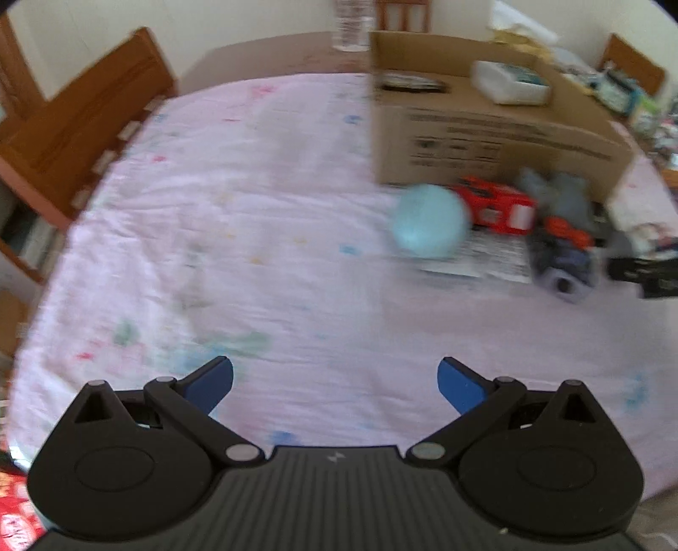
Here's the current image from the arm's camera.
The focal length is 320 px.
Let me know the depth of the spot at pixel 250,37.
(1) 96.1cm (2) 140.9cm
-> 1
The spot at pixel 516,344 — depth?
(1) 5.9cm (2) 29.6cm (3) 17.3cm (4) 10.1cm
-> 3
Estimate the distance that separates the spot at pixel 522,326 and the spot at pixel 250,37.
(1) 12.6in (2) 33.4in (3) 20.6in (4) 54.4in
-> 4
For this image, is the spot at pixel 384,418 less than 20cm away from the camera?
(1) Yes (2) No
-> 1
